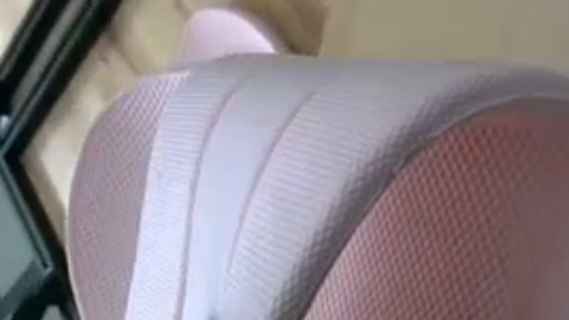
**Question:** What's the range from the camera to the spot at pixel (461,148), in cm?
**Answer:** 13.8 centimeters from the camera.

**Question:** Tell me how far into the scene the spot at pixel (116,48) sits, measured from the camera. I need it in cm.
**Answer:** It's about 56.4 centimeters away.

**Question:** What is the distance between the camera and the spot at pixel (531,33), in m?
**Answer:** Roughly 0.234 meters from the viewpoint.

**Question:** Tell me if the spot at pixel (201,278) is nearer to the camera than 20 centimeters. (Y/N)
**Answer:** Y.

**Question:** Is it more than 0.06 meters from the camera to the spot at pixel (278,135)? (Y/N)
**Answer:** Y.

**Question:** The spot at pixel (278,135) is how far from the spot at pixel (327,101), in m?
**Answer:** Roughly 0.009 meters in a straight line.

